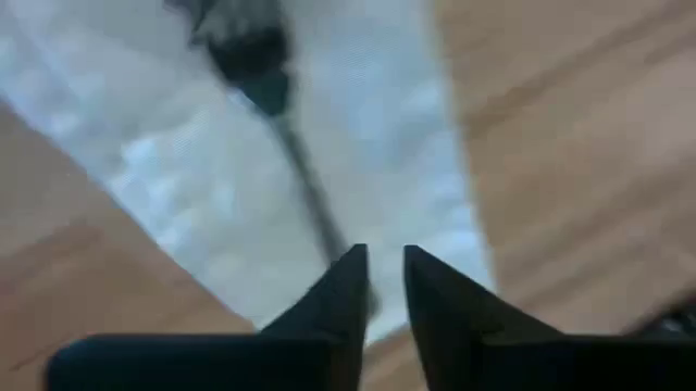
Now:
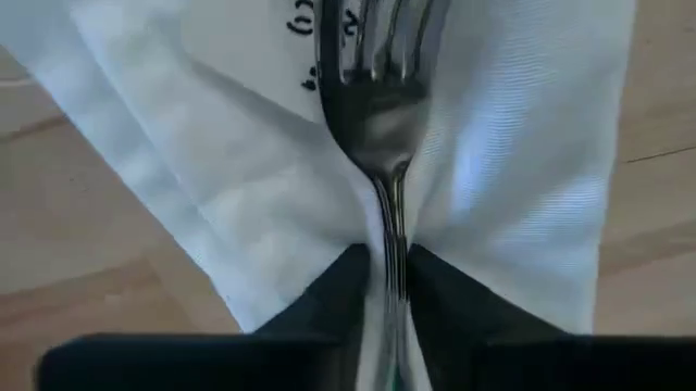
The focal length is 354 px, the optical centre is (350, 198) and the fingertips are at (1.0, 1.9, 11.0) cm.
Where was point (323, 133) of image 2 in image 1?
[221, 75]
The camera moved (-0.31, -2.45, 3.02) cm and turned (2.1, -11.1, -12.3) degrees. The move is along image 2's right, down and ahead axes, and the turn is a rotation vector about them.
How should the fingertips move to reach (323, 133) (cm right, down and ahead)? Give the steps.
Same point in image 1: (221, 75)
Lens distortion: small
Without the rotation = (221, 75) rotated by (-2.1, 11.1, 12.3) degrees = (321, 78)
Shift in y = 78 − 133 = -55 px
Pixels from centre = 78 − 198 = -120 px
Depth = (focal length × move down − pixels from centre × move ahead) ÷ shift = (354 × (-2.45) − (-120) × 3.02) ÷ (-55) = (-867.3 − (-362.4)) ÷ (-55) = -504.9 ÷ (-55) = 9.2 cm
Right of the camera = (x − centre x) × depth ÷ focal length = (323 − 350) × 9.2 ÷ 354 = -0.7 cm
Down from the camera = (y − centre y) × depth ÷ focal length = (133 − 198) × 9.2 ÷ 354 = -1.7 cm
From the fingertips = (right, down, depth) − fingertips = (-0.7, -1.7, 9.2) − (1.0, 1.9, 11.0) = (-1.7, -3.6, -1.8) cm
Between the fingers? no
